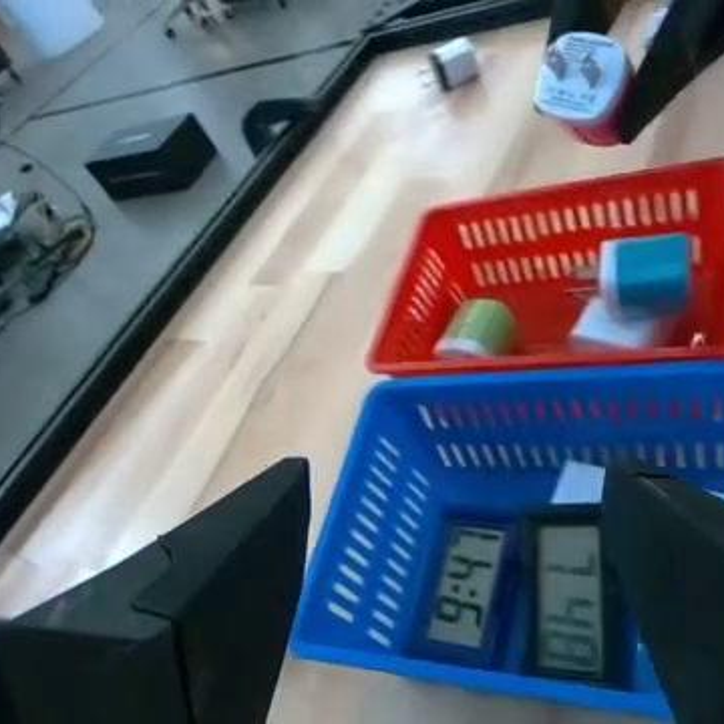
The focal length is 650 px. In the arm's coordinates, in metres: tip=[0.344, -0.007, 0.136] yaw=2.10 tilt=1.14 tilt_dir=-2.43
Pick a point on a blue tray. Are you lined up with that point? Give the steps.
Blue tray: pixel (546, 533)
Where the gripper would land, going straight down: (575, 675)
Gap right in the picture ~ -0.005 m
Gap up in the picture ~ 0.060 m
Picture right, in the arm's axes = (cos(yaw), sin(yaw)) = (cos(2.10), sin(2.10)) = (-0.505, 0.863)
Picture up, in the arm's axes = (-sin(yaw), cos(yaw)) = (-0.863, -0.505)
Move = gap right * picture right + gap up * picture up = -0.005 * (-0.505, 0.863) + 0.060 * (-0.863, -0.505) = (-0.049, -0.035) m
Goal = tip + move = (0.344, -0.007) + (-0.049, -0.035) = (0.295, -0.042) m
Length of the move = sqrt((-0.049)**2 + (-0.035)**2) = 0.060 m
Lined up (within 0.02 m)? 0.060 >= 0.02, so no
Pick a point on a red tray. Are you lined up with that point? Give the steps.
Red tray: pixel (560, 272)
Where the gripper would land, going straight down: (575, 675)
Gap right in the picture ~ 0.023 m, ignoring height (the point only appears left of the landing spot because of the viewpoint)
Gap up in the picture ~ 0.210 m
Picture right, in the arm's axes = (cos(yaw), sin(yaw)) = (cos(2.10), sin(2.10)) = (-0.505, 0.863)
Picture up, in the arm's axes = (-sin(yaw), cos(yaw)) = (-0.863, -0.505)
Move = gap right * picture right + gap up * picture up = 0.023 * (-0.505, 0.863) + 0.210 * (-0.863, -0.505) = (-0.193, -0.086) m
Goal = tip + move = (0.344, -0.007) + (-0.193, -0.086) = (0.151, -0.093) m
Length of the move = sqrt((-0.193)**2 + (-0.086)**2) = 0.211 m
Lined up (within 0.02 m)? 0.211 >= 0.02, so no
